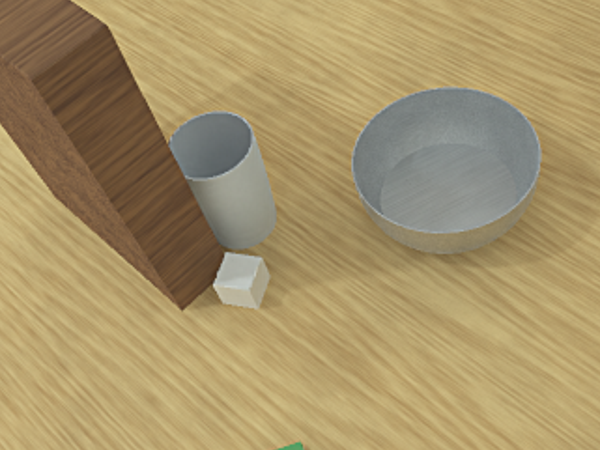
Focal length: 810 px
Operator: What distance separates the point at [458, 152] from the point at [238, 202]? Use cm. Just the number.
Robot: 16
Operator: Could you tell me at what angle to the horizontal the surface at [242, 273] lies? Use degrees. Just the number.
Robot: 1
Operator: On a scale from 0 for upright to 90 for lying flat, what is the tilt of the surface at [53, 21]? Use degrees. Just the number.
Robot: 90
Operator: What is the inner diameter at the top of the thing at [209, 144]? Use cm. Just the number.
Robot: 5
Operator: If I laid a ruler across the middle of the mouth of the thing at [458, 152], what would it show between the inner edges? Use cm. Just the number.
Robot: 12
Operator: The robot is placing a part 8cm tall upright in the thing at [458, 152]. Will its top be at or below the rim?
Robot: no
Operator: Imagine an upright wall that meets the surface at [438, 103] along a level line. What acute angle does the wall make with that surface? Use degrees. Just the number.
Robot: 7
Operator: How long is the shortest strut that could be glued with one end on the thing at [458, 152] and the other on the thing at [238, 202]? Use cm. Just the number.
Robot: 6
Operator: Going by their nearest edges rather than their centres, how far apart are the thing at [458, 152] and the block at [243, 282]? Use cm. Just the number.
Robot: 7
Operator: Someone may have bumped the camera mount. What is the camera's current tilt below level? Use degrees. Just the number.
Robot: 53
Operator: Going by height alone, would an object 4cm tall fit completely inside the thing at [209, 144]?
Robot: yes
